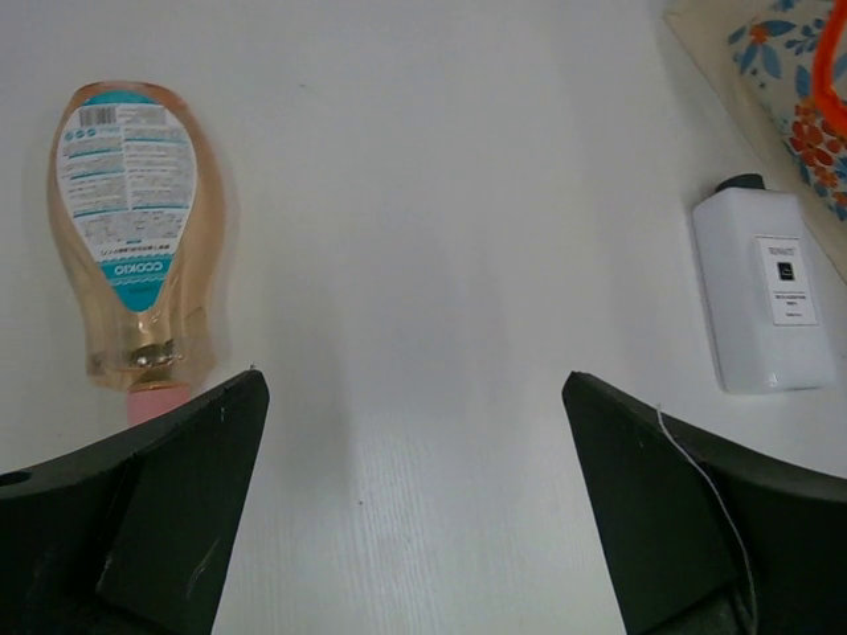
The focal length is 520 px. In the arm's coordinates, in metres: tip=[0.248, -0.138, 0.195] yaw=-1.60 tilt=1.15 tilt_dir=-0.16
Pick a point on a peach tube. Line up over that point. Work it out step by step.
Peach tube: pixel (134, 238)
Going straight down, the gripper lands at: (337, 427)
Offset right in the picture ≈ -0.115 m
Offset up in the picture ≈ 0.089 m
Picture right, in the arm's axes = (cos(yaw), sin(yaw)) = (cos(-1.60), sin(-1.60)) = (-0.029, -1.000)
Picture up, in the arm's axes = (-sin(yaw), cos(yaw)) = (1.000, -0.029)
Move = offset right × picture right + offset up × picture up = -0.115 × (-0.029, -1.000) + 0.089 × (1.000, -0.029) = (0.092, 0.112) m
New position = tip + move = (0.248, -0.138) + (0.092, 0.112) = (0.340, -0.026) m
Distance to move = √(0.092² + 0.112²) = 0.145 m
Already lined up (within 0.02 m)? 0.145 ≥ 0.02, so no
